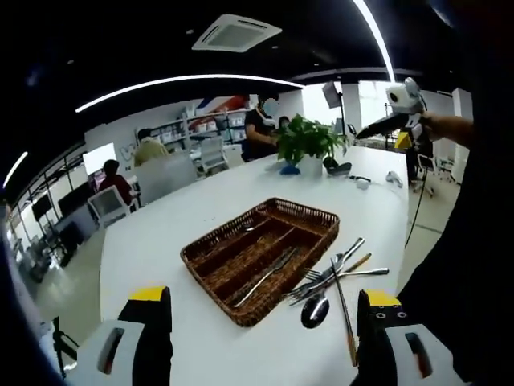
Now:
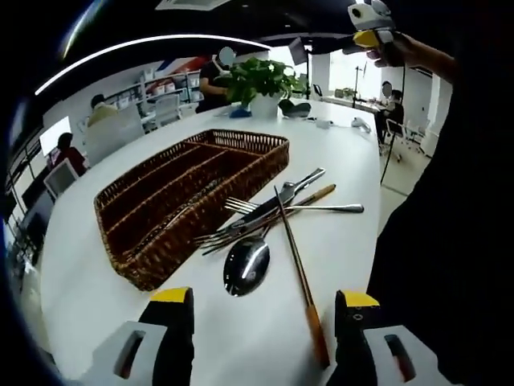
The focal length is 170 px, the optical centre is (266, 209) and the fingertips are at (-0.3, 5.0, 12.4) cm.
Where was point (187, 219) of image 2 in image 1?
[281, 285]
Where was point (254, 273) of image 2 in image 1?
[318, 315]
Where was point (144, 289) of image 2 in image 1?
[244, 326]
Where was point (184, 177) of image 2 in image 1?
[268, 250]
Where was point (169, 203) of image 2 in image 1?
[256, 268]
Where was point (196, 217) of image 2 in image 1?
[285, 283]
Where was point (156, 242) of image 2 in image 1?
[264, 300]
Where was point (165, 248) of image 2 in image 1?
[266, 303]
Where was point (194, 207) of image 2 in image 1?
[285, 279]
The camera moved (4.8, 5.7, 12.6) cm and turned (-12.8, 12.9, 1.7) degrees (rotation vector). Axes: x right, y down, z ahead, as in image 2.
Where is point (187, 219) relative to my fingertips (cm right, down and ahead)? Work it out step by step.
Same point in image 1: (281, 285)
Lens distortion: too large to triangulate
Depth by eye ≈ 16.5 cm
Right of the camera ≈ -8.4 cm
Down from the camera ≈ 1.1 cm
Offset = (right, down, depth) − fingertips = (-8.4, 1.1, 16.5) − (-0.3, 5.0, 12.4) = (-8.1, -3.9, 4.1) cm
Would closing now pinch that exact spot? no
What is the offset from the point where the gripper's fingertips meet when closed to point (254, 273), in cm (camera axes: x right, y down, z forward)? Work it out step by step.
Same point in image 1: (318, 315)
Lens distortion: too large to triangulate
Depth by eye ≈ 15.9 cm
Right of the camera ≈ -1.3 cm
Down from the camera ≈ 6.2 cm
Offset = (right, down, depth) − fingertips = (-1.3, 6.2, 15.9) − (-0.3, 5.0, 12.4) = (-1.0, 1.2, 3.5) cm
Would closing now pinch that exact spot? no
